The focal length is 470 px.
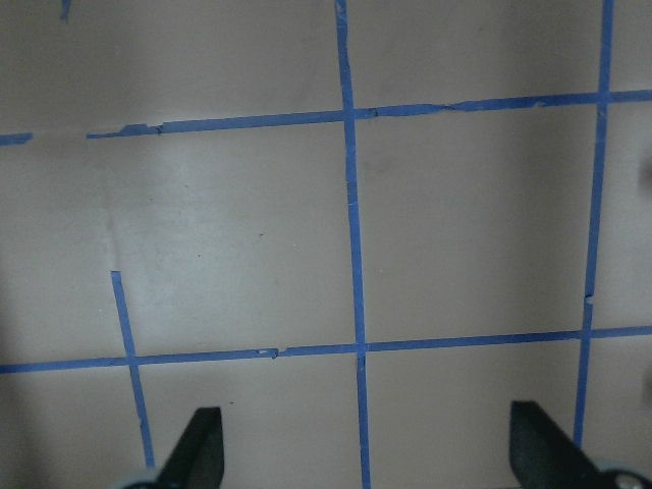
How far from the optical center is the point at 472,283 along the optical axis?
1.601ft

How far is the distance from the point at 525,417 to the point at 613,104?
0.413 metres

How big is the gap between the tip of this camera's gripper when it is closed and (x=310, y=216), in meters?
0.323

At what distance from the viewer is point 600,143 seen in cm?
45.2

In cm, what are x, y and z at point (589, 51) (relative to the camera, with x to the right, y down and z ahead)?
(23.6, -17.5, 43.1)

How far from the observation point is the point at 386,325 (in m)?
0.500

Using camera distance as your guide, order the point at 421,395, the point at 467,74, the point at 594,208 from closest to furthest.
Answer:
the point at 467,74
the point at 594,208
the point at 421,395

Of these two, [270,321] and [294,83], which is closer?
[294,83]

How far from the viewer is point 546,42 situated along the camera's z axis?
0.429 metres

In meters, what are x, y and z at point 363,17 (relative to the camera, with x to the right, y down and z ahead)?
(0.028, -0.202, 0.424)

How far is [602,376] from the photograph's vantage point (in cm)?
51.5

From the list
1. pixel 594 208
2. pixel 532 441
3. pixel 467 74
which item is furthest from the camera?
pixel 594 208

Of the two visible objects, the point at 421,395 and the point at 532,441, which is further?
the point at 421,395

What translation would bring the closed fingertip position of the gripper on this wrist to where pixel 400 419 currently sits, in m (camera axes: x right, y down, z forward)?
(0.067, 0.140, 0.369)

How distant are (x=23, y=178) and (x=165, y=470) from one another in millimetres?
450

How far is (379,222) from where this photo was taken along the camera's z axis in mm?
471

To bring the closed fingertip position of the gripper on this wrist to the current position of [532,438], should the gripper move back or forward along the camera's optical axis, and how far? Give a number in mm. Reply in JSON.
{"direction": "back", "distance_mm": 29}

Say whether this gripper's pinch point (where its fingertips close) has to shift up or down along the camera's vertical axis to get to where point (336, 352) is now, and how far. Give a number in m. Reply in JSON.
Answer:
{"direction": "down", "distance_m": 0.060}

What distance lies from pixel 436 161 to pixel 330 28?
157 mm

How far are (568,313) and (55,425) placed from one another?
1.900ft

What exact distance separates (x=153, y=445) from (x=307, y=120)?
0.402 meters

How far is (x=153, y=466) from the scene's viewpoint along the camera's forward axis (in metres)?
0.545

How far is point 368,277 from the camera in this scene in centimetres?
48.6

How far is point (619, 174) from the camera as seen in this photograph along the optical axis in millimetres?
459

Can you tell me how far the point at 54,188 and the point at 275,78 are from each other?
0.243 metres

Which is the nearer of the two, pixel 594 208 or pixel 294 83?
pixel 294 83

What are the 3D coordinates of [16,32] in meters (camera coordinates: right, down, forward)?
(-0.287, -0.191, 0.425)
